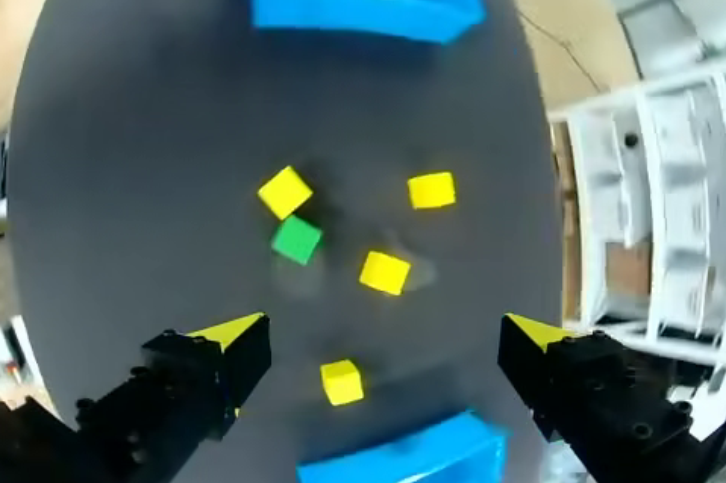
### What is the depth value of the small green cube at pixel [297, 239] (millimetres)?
242 millimetres

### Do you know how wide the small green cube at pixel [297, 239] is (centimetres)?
3.4 centimetres

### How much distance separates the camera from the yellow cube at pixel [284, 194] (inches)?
9.3 inches

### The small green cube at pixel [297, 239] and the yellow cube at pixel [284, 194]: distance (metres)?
0.037 metres

